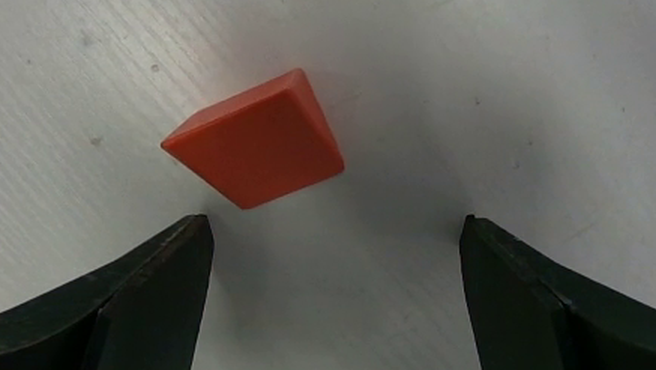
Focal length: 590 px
the small red block at x=263, y=145 left/right of gripper	left
